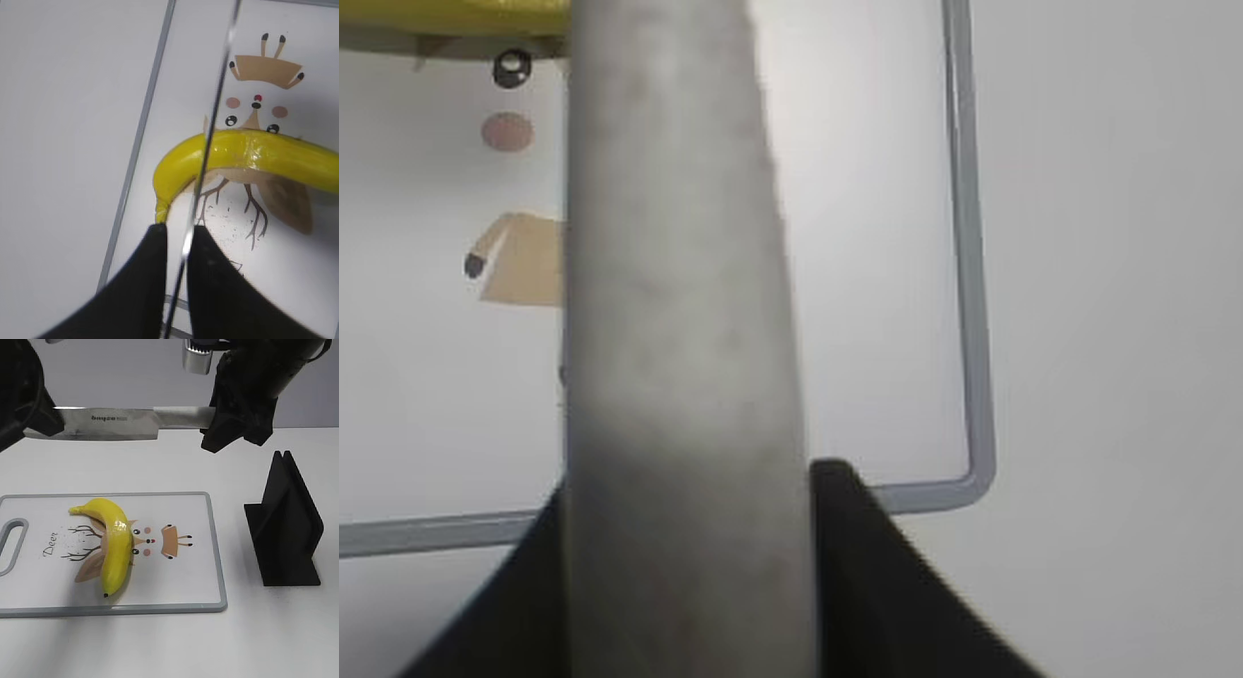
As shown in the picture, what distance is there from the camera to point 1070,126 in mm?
330

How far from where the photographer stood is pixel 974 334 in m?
0.319

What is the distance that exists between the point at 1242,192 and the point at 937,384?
4.29 inches

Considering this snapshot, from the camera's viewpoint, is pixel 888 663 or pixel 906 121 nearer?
pixel 888 663

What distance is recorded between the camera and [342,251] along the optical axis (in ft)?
0.946

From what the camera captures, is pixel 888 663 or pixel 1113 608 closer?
pixel 888 663

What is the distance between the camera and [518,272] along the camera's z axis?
296 millimetres

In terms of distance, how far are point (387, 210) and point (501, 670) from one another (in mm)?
235

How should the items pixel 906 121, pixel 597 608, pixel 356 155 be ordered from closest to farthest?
pixel 597 608, pixel 356 155, pixel 906 121

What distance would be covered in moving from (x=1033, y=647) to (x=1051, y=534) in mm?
32

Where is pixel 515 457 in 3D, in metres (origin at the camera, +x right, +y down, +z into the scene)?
(-0.073, 0.032, 0.296)

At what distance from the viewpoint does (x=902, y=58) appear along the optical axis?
317 mm

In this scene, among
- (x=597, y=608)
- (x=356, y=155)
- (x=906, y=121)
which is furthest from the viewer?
(x=906, y=121)

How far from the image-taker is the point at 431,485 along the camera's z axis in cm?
29.2

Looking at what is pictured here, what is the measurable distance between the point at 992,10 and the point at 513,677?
0.285 meters

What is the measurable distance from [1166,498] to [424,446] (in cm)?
21.1

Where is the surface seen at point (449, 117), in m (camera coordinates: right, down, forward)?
(-0.091, -0.059, 0.293)

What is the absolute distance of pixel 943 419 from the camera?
31.7 cm

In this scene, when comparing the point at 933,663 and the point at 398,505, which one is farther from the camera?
the point at 398,505

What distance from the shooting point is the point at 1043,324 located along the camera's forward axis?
0.328 m

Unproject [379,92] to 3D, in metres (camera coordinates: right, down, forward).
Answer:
(-0.109, -0.065, 0.290)

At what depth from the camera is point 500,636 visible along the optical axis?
0.084 metres
